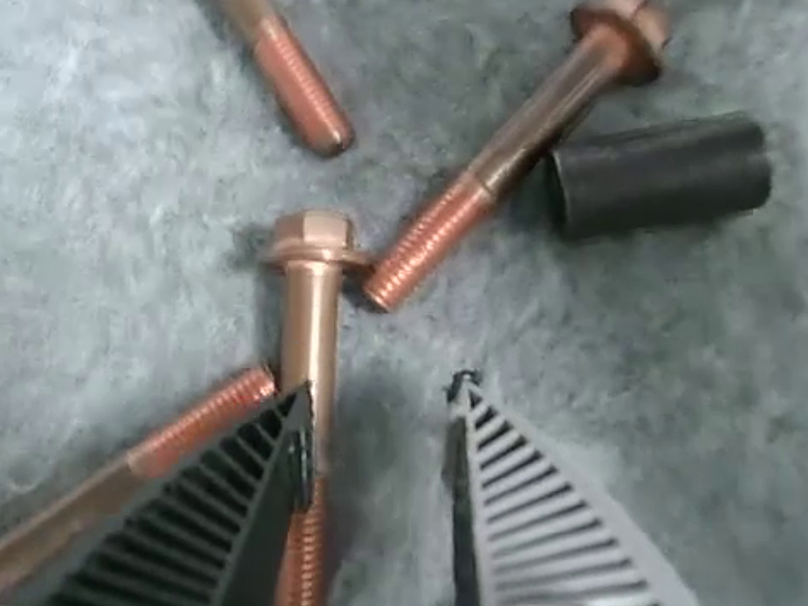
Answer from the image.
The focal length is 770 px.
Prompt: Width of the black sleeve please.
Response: About 0.018 m.

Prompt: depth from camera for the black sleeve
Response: About 0.133 m.

